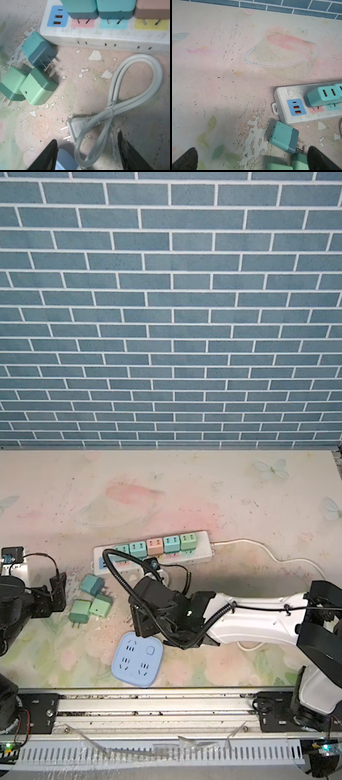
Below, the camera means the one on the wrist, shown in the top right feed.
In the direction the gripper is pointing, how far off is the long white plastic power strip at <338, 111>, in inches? 5.3in
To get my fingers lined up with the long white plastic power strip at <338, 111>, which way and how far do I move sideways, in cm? 19.6cm to the right
